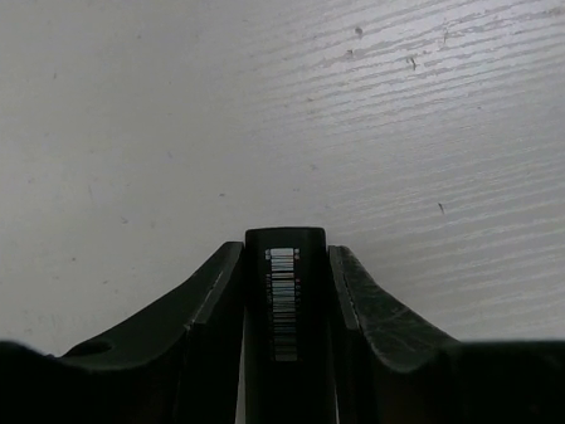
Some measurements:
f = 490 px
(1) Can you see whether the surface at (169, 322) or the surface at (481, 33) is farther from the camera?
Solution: the surface at (481, 33)
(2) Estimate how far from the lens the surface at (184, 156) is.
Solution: 15.7 cm
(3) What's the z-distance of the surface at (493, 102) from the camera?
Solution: 14.2 cm
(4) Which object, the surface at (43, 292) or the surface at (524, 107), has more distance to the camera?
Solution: the surface at (43, 292)
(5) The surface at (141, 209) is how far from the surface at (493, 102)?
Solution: 11.4 cm
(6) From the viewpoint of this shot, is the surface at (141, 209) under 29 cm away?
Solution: yes
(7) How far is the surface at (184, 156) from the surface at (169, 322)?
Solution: 8.0 cm
